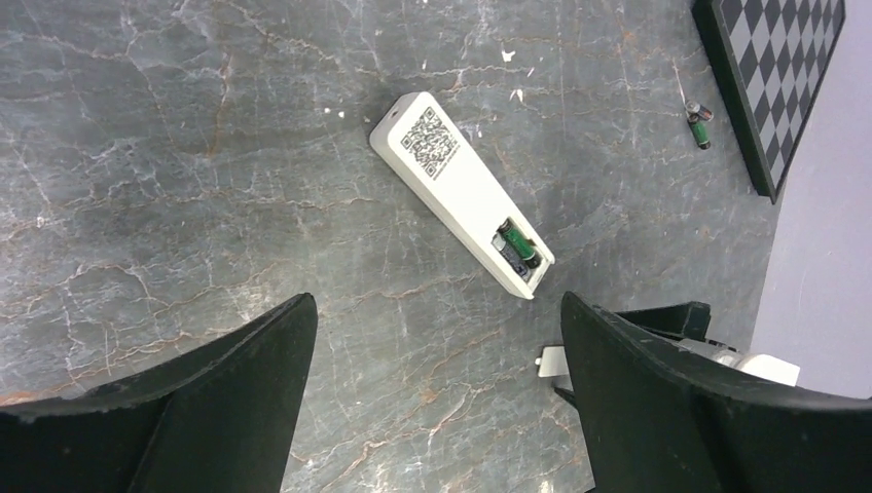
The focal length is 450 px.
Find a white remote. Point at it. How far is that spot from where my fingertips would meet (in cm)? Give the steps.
Where the fingertips would meet: pixel (437, 303), depth ≈ 14.9 cm
White remote: pixel (463, 195), depth ≈ 24.1 cm
Forward = object depth − fingertip depth = 24.1 − 14.9 = 9.2 cm
Right of the fingertips ≈ 1.3 cm
Down from the fingertips ≈ -4.7 cm
Distance = √(forward² + right² + down²) = √(9.2² + 1.3² + (-4.7)²) = 10.4 cm
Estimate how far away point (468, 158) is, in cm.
23.8
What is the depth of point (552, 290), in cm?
33.7
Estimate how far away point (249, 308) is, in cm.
20.1
